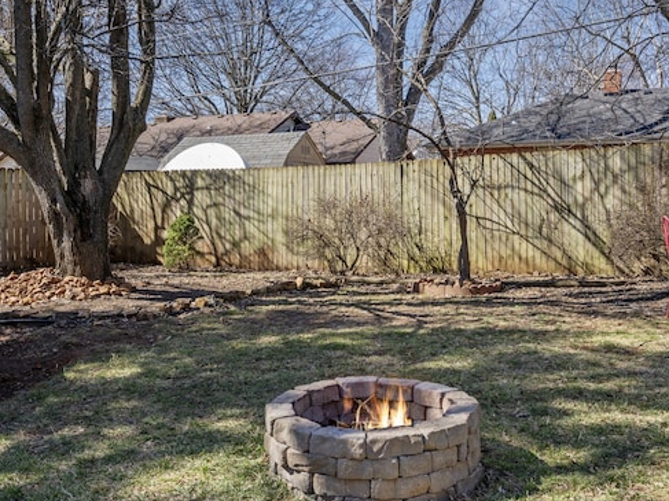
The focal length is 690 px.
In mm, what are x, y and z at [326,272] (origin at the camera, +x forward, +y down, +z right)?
(10542, 334, -123)

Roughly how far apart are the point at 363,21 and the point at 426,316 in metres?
9.54

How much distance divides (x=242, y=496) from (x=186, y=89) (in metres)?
25.9

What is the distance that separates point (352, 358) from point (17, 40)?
16.3 ft

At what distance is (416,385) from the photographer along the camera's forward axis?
10.4 ft

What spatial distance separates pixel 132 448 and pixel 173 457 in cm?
27

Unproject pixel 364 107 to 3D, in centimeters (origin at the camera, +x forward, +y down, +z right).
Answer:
(2223, -461, 98)

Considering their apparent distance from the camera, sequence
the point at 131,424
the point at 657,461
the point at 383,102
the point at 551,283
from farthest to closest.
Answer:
the point at 383,102
the point at 551,283
the point at 131,424
the point at 657,461

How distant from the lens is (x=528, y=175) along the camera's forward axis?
9504 millimetres

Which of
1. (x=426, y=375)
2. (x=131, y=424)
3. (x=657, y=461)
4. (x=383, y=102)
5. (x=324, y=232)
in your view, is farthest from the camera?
(x=383, y=102)

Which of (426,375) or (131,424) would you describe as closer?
(131,424)

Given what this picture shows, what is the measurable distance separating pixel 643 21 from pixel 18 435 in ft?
20.9

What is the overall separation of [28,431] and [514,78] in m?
19.4

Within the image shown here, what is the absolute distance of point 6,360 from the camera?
5121 mm

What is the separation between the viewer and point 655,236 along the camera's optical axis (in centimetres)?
838

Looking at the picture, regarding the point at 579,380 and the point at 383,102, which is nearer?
the point at 579,380

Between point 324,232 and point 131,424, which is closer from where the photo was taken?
point 131,424

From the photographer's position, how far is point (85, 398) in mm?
4125

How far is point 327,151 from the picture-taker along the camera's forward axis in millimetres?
24043

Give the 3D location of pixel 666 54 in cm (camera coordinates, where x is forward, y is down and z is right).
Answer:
(703, -203, 343)

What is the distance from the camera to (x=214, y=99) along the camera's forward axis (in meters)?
28.6

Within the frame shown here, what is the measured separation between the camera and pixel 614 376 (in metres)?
4.22

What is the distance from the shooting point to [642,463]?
2928mm
